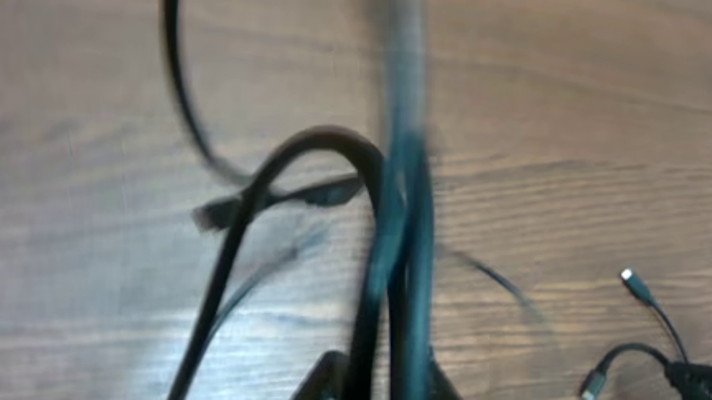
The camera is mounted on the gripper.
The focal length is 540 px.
### closer to camera: point (688, 191) or point (109, 306)?
Point (109, 306)

### how much farther is point (594, 51) compared to point (651, 343)
13 cm

### Depth of point (112, 35) from the viewer?
36 cm

### What's the distance to point (650, 379) from the camera position?
45 cm

